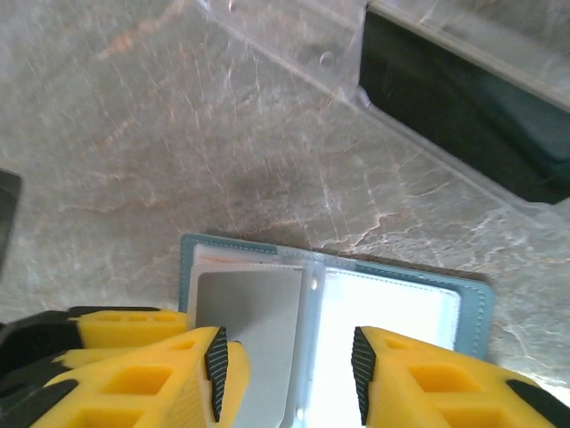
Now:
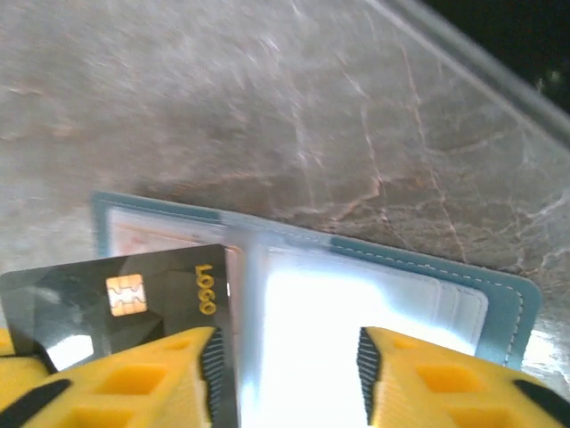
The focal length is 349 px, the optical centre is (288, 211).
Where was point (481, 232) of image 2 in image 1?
[446, 243]
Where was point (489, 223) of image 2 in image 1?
[450, 237]
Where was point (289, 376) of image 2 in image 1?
[330, 364]
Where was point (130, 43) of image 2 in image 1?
[208, 141]
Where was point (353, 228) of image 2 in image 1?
[365, 250]
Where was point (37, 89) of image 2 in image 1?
[134, 174]
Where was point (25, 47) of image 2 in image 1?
[128, 148]
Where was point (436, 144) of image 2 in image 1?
[411, 191]
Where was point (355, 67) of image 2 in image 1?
[357, 150]
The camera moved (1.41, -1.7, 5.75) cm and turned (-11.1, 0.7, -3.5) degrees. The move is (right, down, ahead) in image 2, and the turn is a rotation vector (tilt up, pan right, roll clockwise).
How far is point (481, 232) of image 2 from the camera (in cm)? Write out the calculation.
Match in image 1: (446, 243)
Lens distortion: small
Without the rotation = (446, 243) rotated by (11.1, -0.7, 3.5) degrees = (440, 185)
Disparity in y = 185 - 232 = -47 px
Pixels from centre = 185 - 211 = -26 px
Depth = (focal length · move down - pixels from centre · move ahead) / disparity = (349 · (-1.7) - (-26) · 5.75) / (-47) = (-593.3 - (-149.5)) / (-47) = -443.8 / (-47) = 9.4 cm
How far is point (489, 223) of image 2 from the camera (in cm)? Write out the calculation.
Match in image 1: (450, 237)
Lens distortion: small
Without the rotation = (450, 237) rotated by (11.1, -0.7, 3.5) degrees = (445, 179)
Disparity in x = 445 - 489 = -44 px
Pixels from centre = 445 - 288 = 157 px
Depth = (focal length · move right - pixels from centre · move ahead) / disparity = (349 · 1.41 - 157 · 5.75) / (-44) = (492.09 - 902.75) / (-44) = -410.66 / (-44) = 9.3 cm
